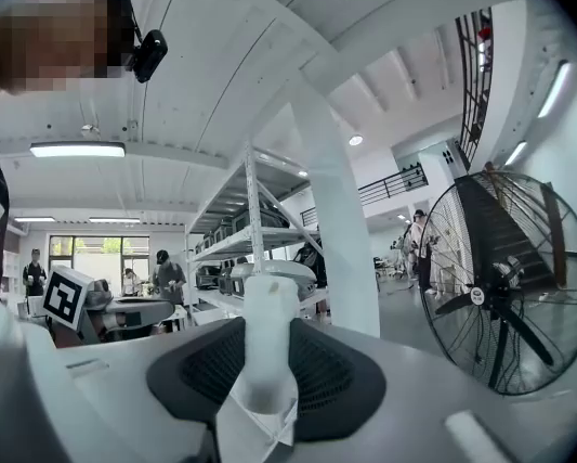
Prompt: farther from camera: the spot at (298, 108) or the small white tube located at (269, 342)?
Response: The spot at (298, 108).

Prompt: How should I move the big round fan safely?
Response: Switch it off and let the blades stop, then hold it by its frame and keep your fingers out of the wire cage.

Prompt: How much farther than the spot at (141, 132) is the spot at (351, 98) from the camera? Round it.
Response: Approximately 237 cm.

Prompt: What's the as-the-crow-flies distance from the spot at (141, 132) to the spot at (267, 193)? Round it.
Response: Approximately 186 cm.

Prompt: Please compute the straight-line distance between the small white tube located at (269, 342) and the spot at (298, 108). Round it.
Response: Approximately 147 cm.

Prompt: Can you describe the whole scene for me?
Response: This is a wide-angle view of a bright, high-ceilinged workspace with a pale table surface and a white cylindrical object in front. Metal shelves loaded with equipment stand behind it, with a large black fan on the right. Several people are standing in the background, some of them near the windows on the left.

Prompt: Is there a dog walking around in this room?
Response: No, there is no dog to be seen in the room.

